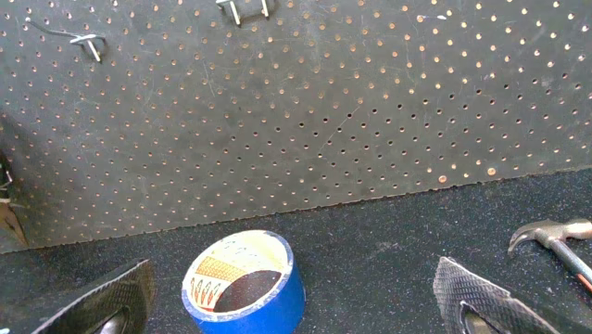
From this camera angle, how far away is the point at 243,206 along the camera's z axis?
1.225 ft

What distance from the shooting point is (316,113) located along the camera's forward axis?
0.318 m

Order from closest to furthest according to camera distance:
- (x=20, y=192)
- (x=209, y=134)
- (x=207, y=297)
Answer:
(x=207, y=297), (x=209, y=134), (x=20, y=192)

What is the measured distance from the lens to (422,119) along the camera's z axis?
1.010ft

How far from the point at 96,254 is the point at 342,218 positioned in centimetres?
31.4

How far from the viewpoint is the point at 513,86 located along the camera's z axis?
0.285m

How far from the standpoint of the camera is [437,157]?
323 millimetres

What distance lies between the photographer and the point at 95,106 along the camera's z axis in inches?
13.46

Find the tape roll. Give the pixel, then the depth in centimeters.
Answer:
(273, 311), 22.5 centimeters

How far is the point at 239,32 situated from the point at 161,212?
0.243 m

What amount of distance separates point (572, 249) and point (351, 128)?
0.207 metres

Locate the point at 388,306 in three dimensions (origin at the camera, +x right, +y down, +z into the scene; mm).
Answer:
(74, 111, 239)

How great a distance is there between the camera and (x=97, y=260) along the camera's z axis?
0.372 meters

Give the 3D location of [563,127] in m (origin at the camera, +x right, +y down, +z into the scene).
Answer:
(0.262, -0.039, 0.296)

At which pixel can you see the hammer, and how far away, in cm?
[542, 234], 25.0 cm

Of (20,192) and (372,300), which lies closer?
(372,300)

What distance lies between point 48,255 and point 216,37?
373 mm

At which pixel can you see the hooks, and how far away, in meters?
[233, 13], 0.286 meters

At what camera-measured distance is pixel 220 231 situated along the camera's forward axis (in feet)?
1.206

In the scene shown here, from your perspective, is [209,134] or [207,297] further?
[209,134]

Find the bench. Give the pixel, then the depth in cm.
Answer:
(389, 250), 28.6 cm
